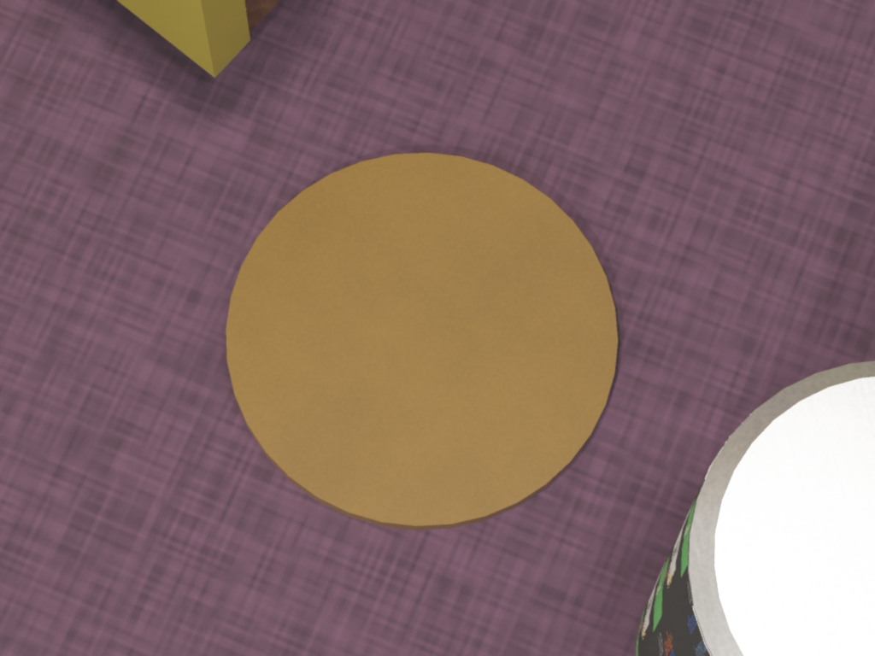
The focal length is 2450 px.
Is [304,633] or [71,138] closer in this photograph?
[304,633]

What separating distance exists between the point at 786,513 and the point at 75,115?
21.5 cm

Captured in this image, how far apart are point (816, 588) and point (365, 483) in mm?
139

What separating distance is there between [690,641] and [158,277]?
0.561 feet

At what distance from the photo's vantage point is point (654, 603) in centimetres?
48.3

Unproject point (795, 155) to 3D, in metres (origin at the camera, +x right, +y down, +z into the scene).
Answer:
(0.081, -0.039, 0.557)

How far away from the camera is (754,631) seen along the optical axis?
412 millimetres

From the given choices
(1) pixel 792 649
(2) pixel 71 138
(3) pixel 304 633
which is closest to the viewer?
(1) pixel 792 649

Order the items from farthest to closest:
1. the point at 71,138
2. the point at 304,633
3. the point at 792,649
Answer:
the point at 71,138 → the point at 304,633 → the point at 792,649

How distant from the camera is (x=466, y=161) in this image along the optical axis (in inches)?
21.71

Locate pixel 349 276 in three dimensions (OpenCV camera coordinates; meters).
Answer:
(-0.019, -0.011, 0.543)

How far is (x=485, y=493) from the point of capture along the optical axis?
0.528 m

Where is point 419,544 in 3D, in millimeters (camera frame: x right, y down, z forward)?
(-4, 47, 528)

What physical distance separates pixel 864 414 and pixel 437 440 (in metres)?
0.131

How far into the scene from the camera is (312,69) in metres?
0.562

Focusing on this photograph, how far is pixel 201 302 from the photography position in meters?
0.545

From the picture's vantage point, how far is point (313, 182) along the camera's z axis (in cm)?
55.4

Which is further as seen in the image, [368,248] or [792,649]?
[368,248]

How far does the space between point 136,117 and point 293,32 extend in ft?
0.136

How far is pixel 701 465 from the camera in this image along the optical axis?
535 mm

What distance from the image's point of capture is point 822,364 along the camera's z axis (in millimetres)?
542

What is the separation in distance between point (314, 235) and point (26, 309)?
0.066 m
